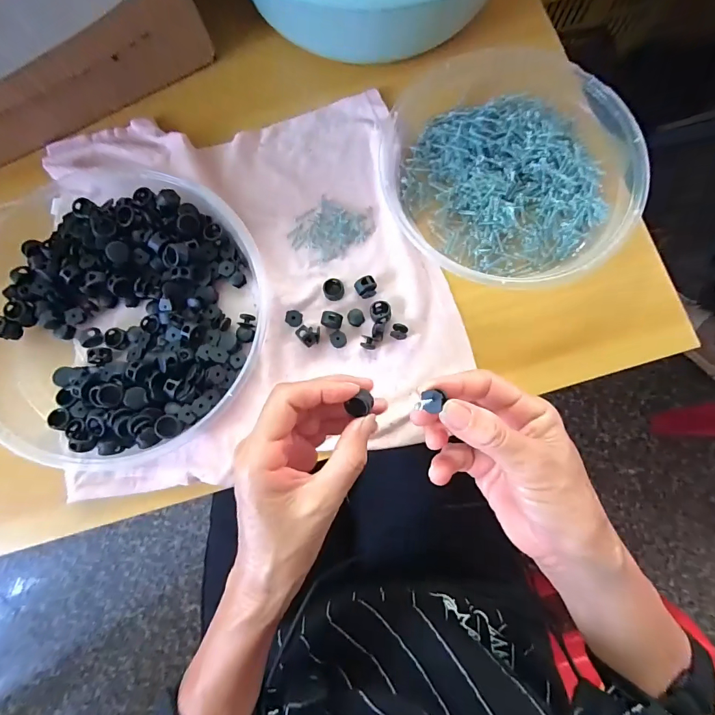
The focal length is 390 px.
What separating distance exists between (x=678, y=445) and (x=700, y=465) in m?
0.057

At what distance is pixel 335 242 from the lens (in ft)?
1.094

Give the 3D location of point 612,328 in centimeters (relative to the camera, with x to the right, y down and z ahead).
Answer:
(21.5, -2.4, 33.0)

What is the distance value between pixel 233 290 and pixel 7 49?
0.223 metres

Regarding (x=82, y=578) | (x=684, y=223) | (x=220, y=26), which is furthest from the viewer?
(x=684, y=223)

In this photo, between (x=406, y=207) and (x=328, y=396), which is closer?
(x=328, y=396)

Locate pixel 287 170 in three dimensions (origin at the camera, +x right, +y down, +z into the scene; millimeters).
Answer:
(-62, -166, 347)

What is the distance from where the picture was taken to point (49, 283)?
12.49 inches

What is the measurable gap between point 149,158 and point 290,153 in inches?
4.92

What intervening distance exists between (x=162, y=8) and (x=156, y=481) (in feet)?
1.232

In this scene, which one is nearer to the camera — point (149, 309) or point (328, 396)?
point (328, 396)

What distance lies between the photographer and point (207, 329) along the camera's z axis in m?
0.317

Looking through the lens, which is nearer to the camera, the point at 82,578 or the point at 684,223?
the point at 82,578

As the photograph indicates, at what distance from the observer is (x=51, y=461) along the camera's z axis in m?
0.304

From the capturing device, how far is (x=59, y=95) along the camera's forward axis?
1.071ft

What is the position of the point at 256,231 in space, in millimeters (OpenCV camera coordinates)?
(-86, -108, 335)

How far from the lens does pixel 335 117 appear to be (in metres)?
0.355

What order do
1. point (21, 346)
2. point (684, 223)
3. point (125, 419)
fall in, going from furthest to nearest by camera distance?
point (684, 223) → point (21, 346) → point (125, 419)

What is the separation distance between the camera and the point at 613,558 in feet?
0.710

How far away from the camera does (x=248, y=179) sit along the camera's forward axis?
0.346m

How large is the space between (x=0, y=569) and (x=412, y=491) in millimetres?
910

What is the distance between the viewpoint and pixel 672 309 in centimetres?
32.7

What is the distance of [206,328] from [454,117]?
277 mm
